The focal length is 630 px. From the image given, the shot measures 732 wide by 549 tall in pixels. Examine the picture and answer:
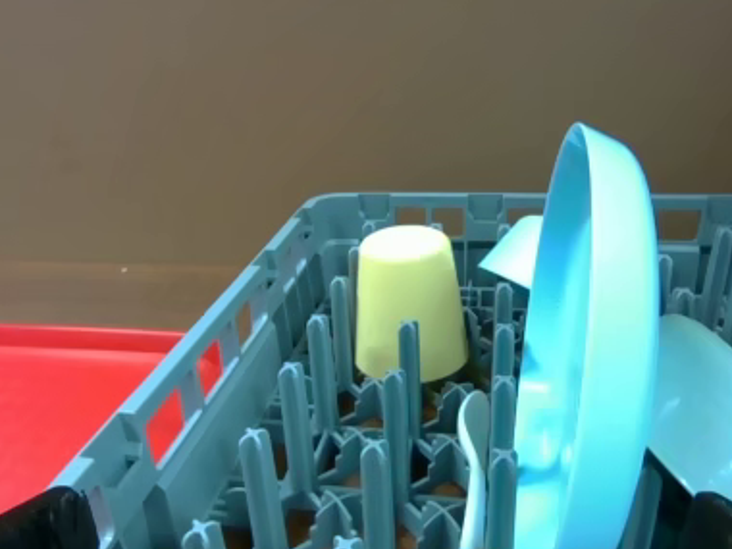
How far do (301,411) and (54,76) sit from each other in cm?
48.6

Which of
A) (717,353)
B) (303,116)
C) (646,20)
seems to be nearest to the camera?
(717,353)

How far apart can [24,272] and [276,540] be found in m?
0.535

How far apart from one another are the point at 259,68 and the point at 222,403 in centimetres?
36.7

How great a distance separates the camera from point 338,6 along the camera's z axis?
561 millimetres

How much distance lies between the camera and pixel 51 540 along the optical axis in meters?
0.084

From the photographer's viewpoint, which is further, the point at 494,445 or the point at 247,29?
the point at 247,29

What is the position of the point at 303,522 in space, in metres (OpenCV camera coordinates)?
(-0.033, 0.134, 0.333)

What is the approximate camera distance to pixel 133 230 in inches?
27.02

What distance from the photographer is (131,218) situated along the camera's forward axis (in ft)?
2.235

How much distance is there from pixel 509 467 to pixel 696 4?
1.448ft

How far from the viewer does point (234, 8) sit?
0.576 meters

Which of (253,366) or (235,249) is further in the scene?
(235,249)

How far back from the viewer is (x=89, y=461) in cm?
23.8

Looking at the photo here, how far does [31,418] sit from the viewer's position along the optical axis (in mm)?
438

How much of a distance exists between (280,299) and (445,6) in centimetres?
30.6

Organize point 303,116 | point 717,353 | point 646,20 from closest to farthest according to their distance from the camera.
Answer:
point 717,353 < point 646,20 < point 303,116

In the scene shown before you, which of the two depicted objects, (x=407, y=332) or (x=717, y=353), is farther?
(x=407, y=332)

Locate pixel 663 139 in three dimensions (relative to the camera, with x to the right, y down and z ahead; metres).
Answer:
(0.272, -0.123, 0.563)

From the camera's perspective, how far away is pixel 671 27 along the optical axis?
1.725 ft

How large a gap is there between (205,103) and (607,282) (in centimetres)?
52.6

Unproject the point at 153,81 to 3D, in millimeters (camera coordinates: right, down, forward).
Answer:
(-207, -187, 617)

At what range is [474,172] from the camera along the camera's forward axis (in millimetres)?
601
